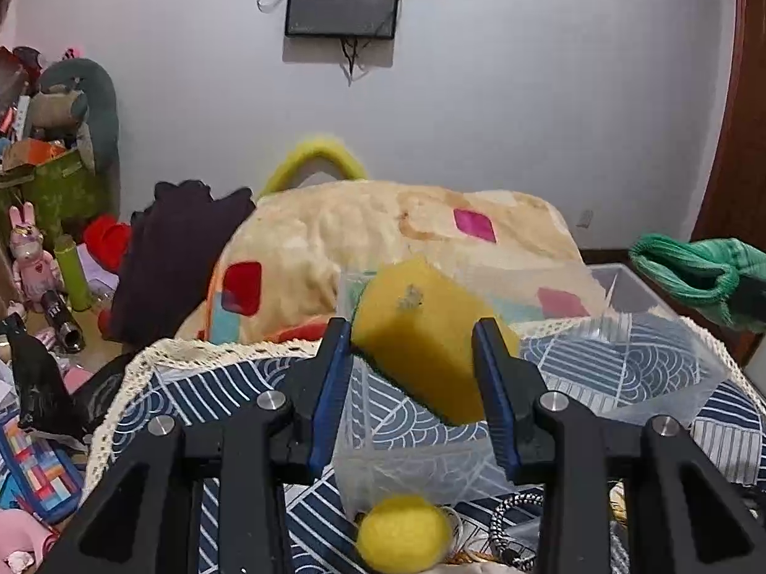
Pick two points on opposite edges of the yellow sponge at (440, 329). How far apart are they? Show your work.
Actual span ≈ 3.9 cm
Edges: (400, 386), (468, 291)
Apparent span = √((468 − 400)² + (386 − 291)²) = 117 px
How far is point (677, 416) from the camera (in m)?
0.18
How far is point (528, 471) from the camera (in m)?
0.06
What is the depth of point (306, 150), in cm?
140.6
